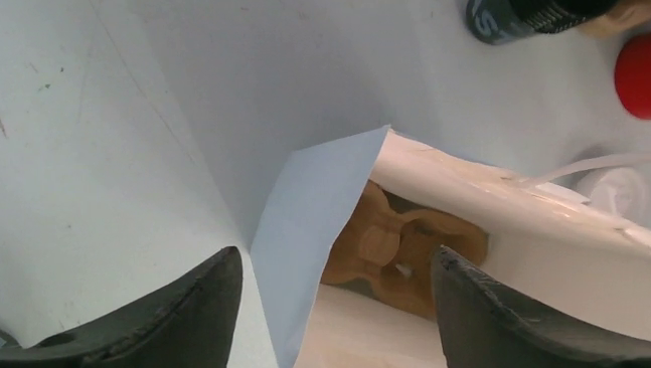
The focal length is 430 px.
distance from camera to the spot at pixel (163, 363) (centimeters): 8
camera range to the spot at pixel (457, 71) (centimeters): 47
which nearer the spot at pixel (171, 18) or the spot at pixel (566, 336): spot at pixel (566, 336)
